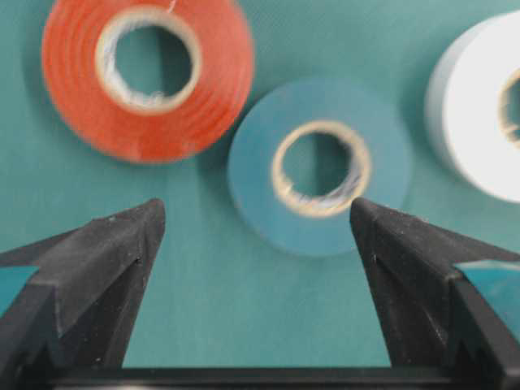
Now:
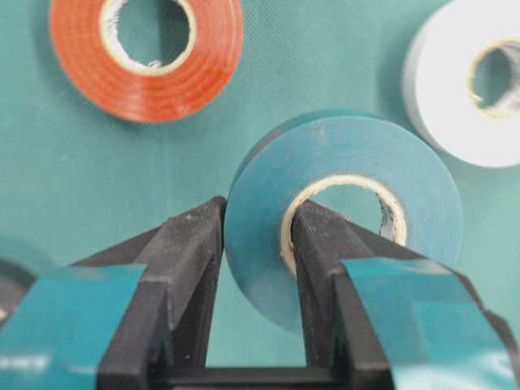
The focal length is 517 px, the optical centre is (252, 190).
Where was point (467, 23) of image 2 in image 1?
[497, 47]
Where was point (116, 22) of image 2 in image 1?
[113, 55]
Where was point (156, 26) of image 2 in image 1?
[157, 56]
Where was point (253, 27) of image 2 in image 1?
[263, 55]
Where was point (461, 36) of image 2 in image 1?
[490, 60]
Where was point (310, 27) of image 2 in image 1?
[325, 53]
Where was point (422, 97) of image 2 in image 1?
[449, 127]
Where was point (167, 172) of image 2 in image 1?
[171, 213]
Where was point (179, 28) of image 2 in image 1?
[182, 60]
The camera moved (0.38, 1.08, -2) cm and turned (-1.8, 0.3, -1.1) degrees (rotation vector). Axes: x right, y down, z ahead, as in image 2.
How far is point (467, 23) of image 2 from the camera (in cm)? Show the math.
In image 1: (497, 47)
Lens distortion: small
With the camera's turn undone = (497, 47) rotated by (1.8, -0.3, 1.1) degrees = (499, 34)
Disparity in x = 499 - 467 = 32 px
Pixels from centre = 499 - 252 = 247 px
Depth = (focal length * move right - pixels from centre * move ahead) / disparity = (517 * 0.38 - 247 * (-2)) / 32 = (196.46 - (-494)) / 32 = 690.46 / 32 = 21.6 cm
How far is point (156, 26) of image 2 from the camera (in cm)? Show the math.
In image 1: (157, 56)
Lens distortion: small
With the camera's turn undone = (157, 56) rotated by (1.8, -0.3, 1.1) degrees = (156, 37)
Disparity in y = 37 - 26 = 11 px
Pixels from centre = 37 - 190 = -153 px
Depth = (focal length * move down - pixels from centre * move ahead) / disparity = (517 * 1.08 - (-153) * (-2)) / 11 = (558.36 - 306) / 11 = 252.36 / 11 = 22.9 cm
